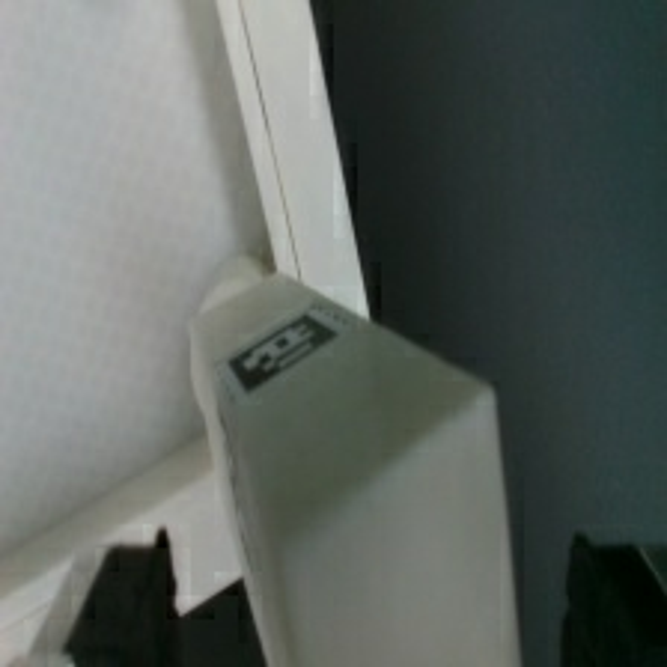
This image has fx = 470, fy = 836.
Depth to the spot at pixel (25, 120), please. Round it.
I'd estimate 17 cm.

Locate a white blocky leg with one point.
(358, 448)

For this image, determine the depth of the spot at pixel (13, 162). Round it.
The spot at pixel (13, 162) sits about 17 cm away.

